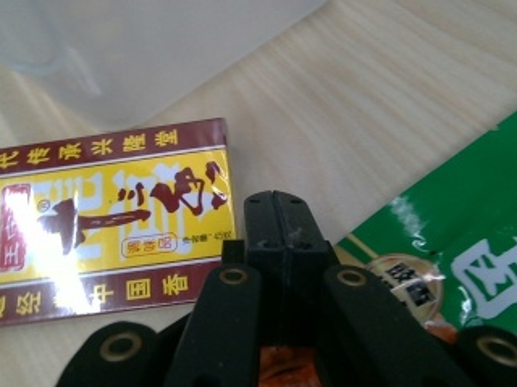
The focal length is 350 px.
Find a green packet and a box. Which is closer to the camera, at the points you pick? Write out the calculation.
Green packet: pixel (469, 244), depth ~ 11.1 cm
Box: pixel (71, 228), depth ~ 13.1 cm
Comparison: 11.1 < 13.1
Closer to the camera: green packet
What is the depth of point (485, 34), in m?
0.15
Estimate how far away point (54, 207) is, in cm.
13.4
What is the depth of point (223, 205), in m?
0.13
